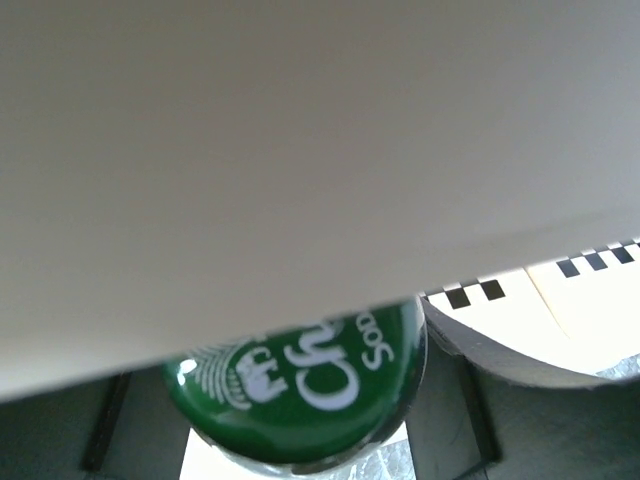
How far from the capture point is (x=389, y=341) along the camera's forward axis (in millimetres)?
85

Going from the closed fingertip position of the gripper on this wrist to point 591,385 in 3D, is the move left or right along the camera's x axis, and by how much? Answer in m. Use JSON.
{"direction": "right", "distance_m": 0.035}

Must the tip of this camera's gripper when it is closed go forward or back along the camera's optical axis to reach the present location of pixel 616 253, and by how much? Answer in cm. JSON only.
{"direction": "forward", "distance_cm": 11.9}

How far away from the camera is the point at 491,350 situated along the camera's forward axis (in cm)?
8.3

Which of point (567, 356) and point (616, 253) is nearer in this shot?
point (567, 356)

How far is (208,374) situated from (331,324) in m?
0.03

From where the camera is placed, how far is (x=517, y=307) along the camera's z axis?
23.5 centimetres

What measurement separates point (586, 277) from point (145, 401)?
270 millimetres

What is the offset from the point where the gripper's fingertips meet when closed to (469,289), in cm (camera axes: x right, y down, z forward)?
(9.8, 1.1, 9.0)

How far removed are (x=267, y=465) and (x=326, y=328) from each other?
1.21 inches

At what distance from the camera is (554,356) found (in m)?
0.22

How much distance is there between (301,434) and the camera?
80 mm

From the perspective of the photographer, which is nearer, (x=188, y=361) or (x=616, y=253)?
(x=188, y=361)

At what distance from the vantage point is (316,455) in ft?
0.26

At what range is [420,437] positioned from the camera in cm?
10.1

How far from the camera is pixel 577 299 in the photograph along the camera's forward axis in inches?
9.55

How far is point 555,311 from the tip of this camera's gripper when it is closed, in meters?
0.17

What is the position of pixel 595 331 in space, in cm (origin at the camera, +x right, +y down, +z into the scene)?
(16.4, 5.3, 23.0)

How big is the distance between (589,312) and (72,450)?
270 mm

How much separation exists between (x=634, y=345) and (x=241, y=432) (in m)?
0.26

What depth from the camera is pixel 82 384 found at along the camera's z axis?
6.5 centimetres

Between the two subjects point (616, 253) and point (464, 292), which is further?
point (616, 253)

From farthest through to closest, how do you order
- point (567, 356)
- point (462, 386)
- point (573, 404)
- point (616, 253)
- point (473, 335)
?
point (616, 253) > point (567, 356) > point (473, 335) > point (462, 386) > point (573, 404)

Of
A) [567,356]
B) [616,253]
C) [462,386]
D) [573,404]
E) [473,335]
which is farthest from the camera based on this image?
[616,253]

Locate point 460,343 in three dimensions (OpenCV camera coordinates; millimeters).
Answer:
(32, 22, 87)

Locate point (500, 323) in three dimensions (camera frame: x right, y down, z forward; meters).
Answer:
(0.106, 0.047, 0.227)
